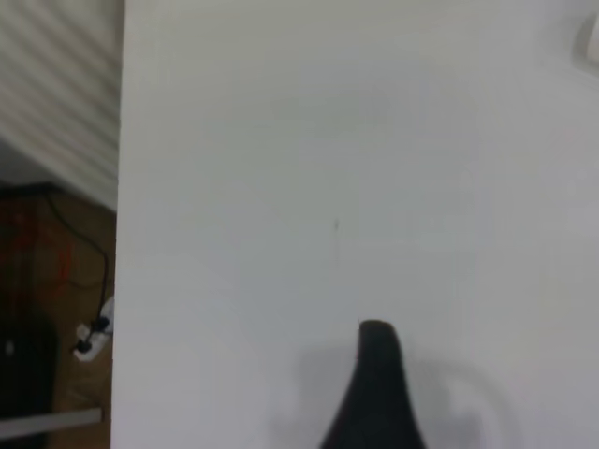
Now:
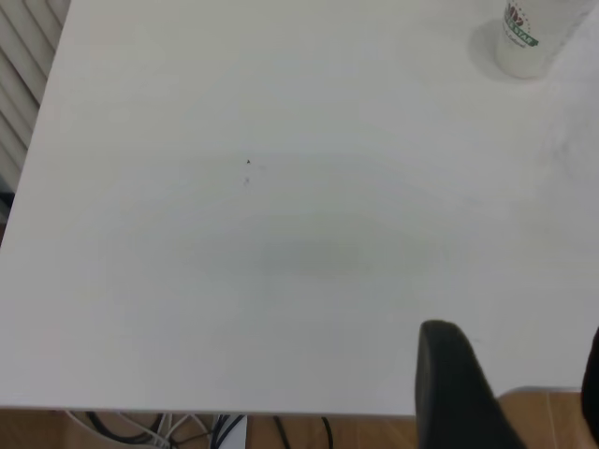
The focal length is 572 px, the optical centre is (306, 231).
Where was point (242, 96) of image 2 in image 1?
[316, 154]
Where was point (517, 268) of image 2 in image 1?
out of view
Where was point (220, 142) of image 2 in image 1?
[301, 213]
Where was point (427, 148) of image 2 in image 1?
[532, 192]
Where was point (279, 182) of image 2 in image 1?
[369, 253]
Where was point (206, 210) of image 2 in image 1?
[299, 294]
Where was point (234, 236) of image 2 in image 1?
[332, 320]
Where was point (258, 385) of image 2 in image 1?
out of view
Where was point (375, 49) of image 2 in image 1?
[458, 70]
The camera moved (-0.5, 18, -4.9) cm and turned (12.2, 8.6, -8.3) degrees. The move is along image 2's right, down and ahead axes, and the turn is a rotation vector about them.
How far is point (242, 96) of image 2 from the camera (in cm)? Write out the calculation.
In image 1: (316, 154)
Lens distortion: small
Without the rotation = (316, 154) rotated by (-12.2, -8.6, 8.3) degrees = (232, 272)
Shift in y = 272 − 96 = 176 px
Pixels from centre = 272 − 231 = 41 px
Depth = (focal length × move down − pixels from centre × move ahead) ÷ shift = (572 × 18 − 41 × (-4.9)) ÷ 176 = (10296 − (-200.9)) ÷ 176 = 10496.9 ÷ 176 = 59.6 cm
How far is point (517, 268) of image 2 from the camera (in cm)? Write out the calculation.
In image 1: out of view, so can't triangulate
Depth ≈ 51.1 cm
